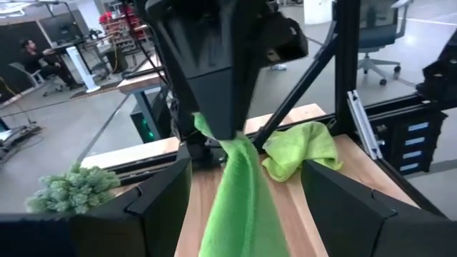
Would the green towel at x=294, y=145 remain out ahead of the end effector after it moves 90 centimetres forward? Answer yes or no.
no

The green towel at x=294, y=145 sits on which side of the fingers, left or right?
right

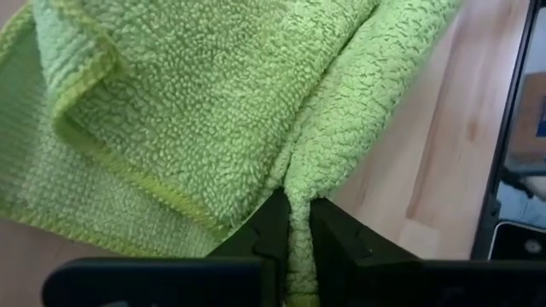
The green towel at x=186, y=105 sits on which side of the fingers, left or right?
left

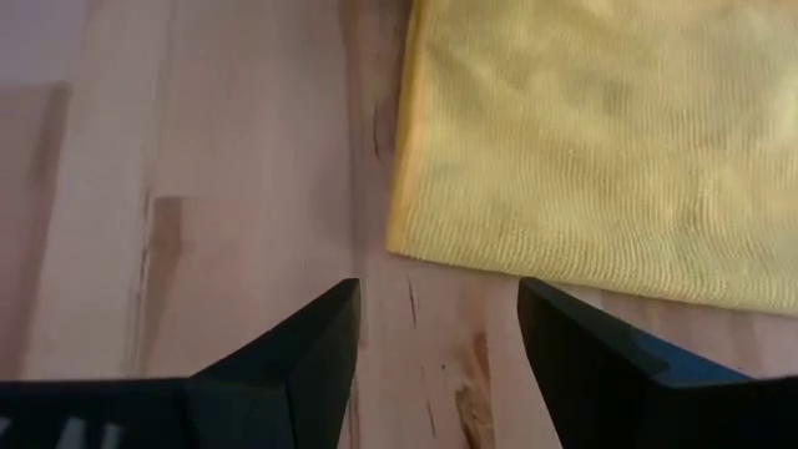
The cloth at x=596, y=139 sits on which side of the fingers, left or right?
right

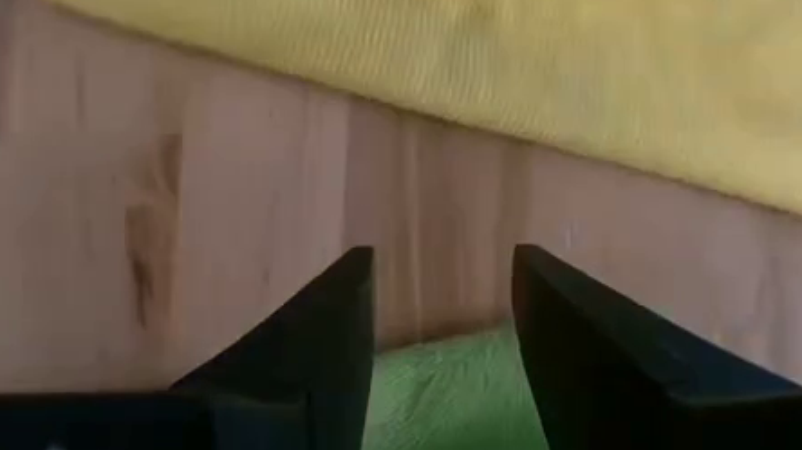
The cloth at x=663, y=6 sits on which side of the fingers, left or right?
right

